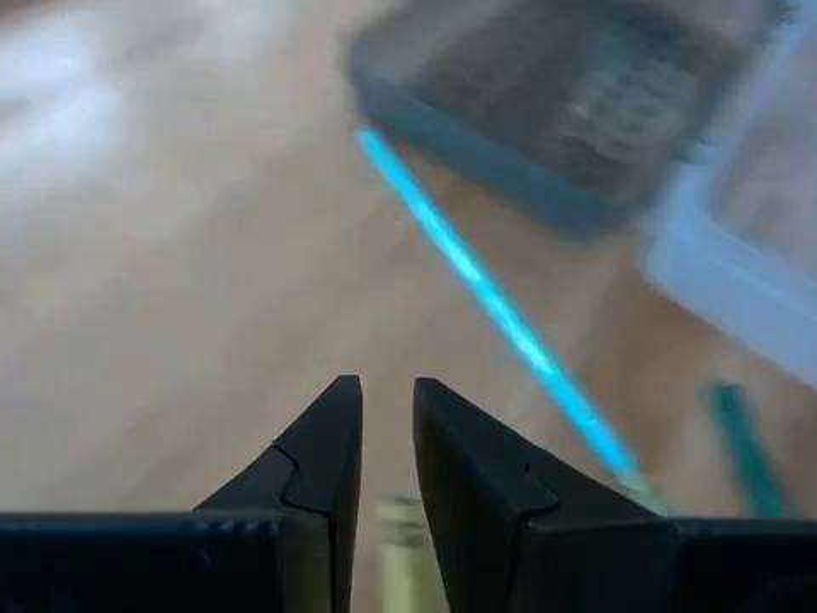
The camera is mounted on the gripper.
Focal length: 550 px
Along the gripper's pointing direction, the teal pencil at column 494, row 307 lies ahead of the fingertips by 88 millimeters.
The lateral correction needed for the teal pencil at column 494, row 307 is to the right.
